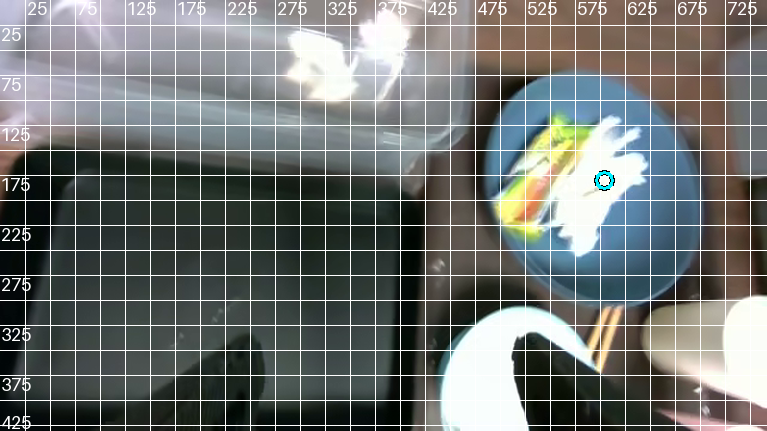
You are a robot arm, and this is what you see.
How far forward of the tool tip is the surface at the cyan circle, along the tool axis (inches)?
Along where the gripper points, the separation between its tips and the surface at the cyan circle is 9.9 in.
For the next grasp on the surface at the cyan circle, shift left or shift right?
To grasp the surface at the cyan circle, the jaws have to slide right.
